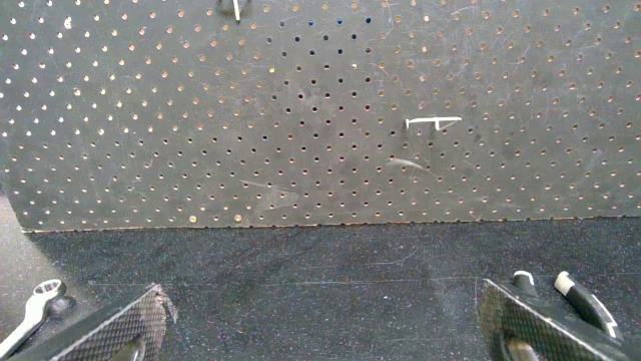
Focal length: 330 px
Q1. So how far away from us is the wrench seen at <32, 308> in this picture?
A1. 28.5 centimetres

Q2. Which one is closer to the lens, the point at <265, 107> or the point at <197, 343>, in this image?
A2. the point at <197, 343>

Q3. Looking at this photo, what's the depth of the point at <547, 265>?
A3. 30.2 centimetres

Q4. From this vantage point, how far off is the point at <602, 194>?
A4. 34.3 centimetres

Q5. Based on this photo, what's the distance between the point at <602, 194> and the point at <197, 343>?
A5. 42.4 centimetres

